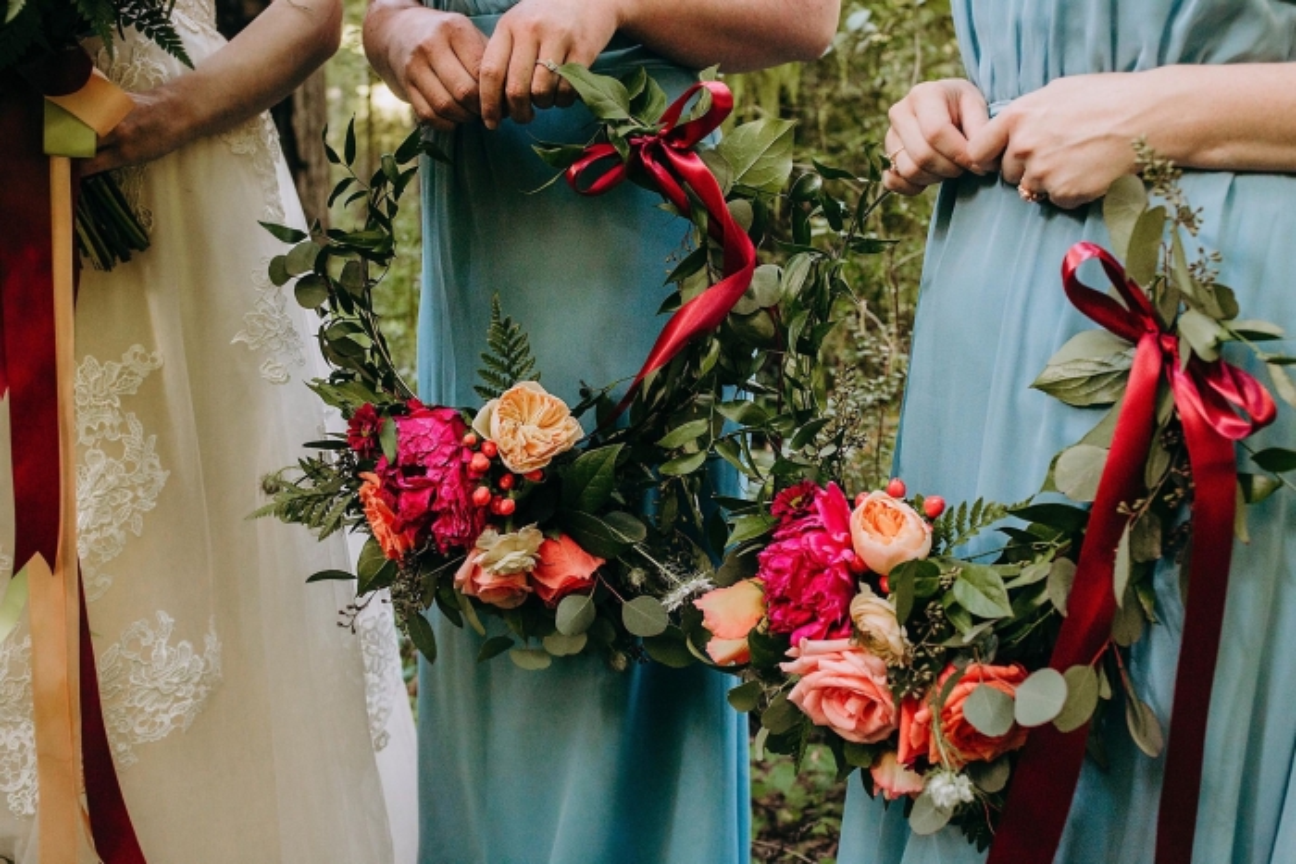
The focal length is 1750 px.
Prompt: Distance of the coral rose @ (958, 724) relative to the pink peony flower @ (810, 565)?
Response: About 5.3 inches

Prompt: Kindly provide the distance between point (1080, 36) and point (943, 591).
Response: About 13.5 inches

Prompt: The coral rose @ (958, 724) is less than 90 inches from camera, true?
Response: Yes

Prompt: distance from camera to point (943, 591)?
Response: About 41.0 inches

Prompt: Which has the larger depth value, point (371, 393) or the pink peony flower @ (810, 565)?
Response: Point (371, 393)

